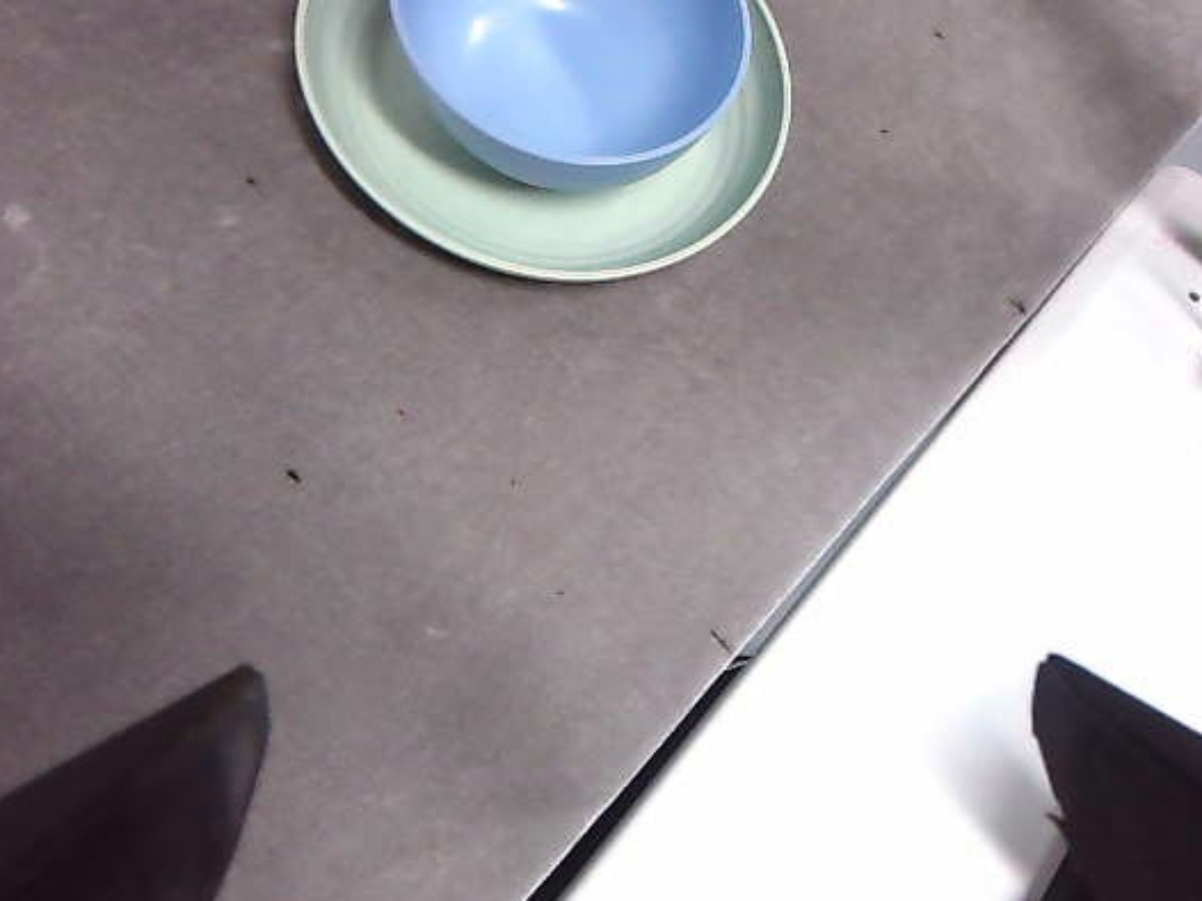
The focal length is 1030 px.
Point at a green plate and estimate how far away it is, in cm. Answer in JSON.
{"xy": [513, 227], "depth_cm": 41.0}
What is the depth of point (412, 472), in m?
0.36
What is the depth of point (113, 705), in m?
0.31
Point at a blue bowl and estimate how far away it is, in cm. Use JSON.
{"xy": [574, 21], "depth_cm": 45.8}
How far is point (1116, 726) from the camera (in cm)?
10.2
